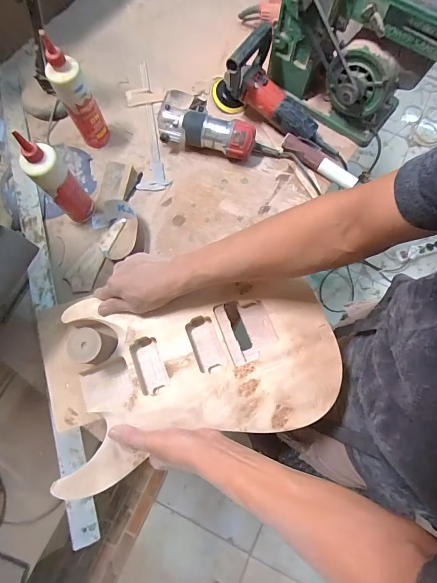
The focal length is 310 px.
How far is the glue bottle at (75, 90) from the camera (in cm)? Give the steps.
Opposite edges: (42, 30), (101, 148)
Real size ≈ 27.3 cm
Size in pixels = √((101 - 42)² + (148 - 30)²) = 132 px
Distance = focal length × real size / size in pixels = 310 × 27.3 / 132 = 64.1 cm
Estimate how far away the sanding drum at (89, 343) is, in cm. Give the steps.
Opposite edges: (66, 345), (117, 345)
Real size ≈ 7.5 cm
Size in pixels = 117 - 66 = 51 px
Distance = focal length × real size / size in pixels = 310 × 7.5 / 51 = 45.6 cm
